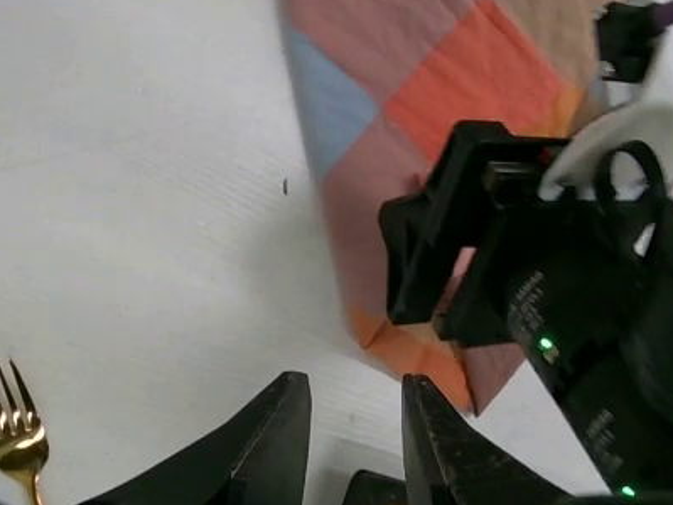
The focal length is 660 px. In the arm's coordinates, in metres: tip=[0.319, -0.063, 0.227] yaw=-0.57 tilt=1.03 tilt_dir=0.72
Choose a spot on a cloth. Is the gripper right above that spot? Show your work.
Cloth: pixel (437, 12)
Where the gripper would land: (194, 375)
Gap right in the picture ≈ 0.135 m
Gap up in the picture ≈ 0.215 m
Picture right, in the arm's axes = (cos(yaw), sin(yaw)) = (cos(-0.57), sin(-0.57)) = (0.842, -0.540)
Picture up, in the arm's axes = (-sin(yaw), cos(yaw)) = (0.540, 0.842)
Move = gap right * picture right + gap up * picture up = 0.135 * (0.842, -0.540) + 0.215 * (0.540, 0.842) = (0.230, 0.108) m
Target = tip + move = (0.319, -0.063) + (0.230, 0.108) = (0.549, 0.045) m
Length of the move = sqrt(0.230^2 + 0.108^2) = 0.254 m
Lined up (within 0.02 m)? 0.254 >= 0.02, so no
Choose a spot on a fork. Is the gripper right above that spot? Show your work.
Fork: pixel (14, 434)
Where the gripper would land: (194, 375)
Gap right in the picture ≈ -0.083 m
Gap up in the picture ≈ -0.027 m
Picture right, in the arm's axes = (cos(yaw), sin(yaw)) = (cos(-0.57), sin(-0.57)) = (0.842, -0.540)
Picture up, in the arm's axes = (-sin(yaw), cos(yaw)) = (0.540, 0.842)
Move = gap right * picture right + gap up * picture up = -0.083 * (0.842, -0.540) + (-0.027) * (0.540, 0.842) = (-0.084, 0.022) m
Target = tip + move = (0.319, -0.063) + (-0.084, 0.022) = (0.235, -0.041) m
Length of the move = sqrt((-0.084)^2 + 0.022^2) = 0.087 m
Lined up (within 0.02 m)? 0.087 >= 0.02, so no
